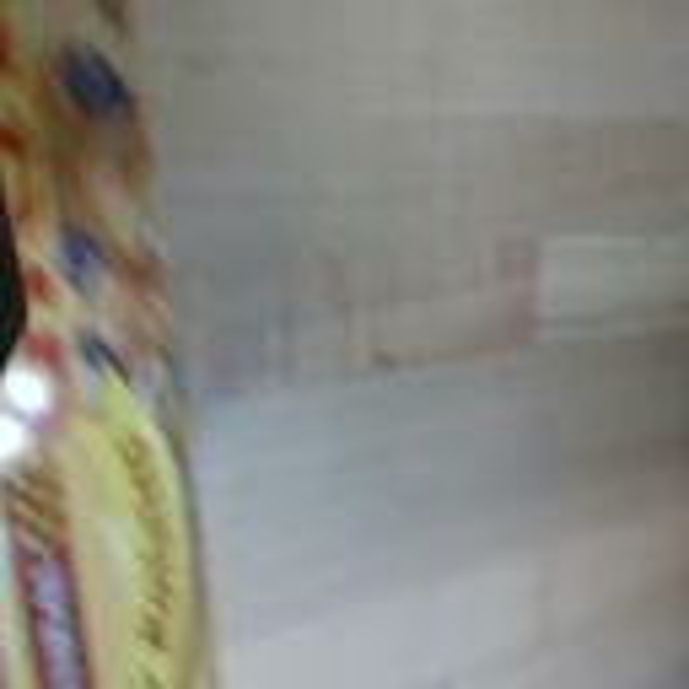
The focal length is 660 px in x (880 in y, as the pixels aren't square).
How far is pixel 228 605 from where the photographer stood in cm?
21.8

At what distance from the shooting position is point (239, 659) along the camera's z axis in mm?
224
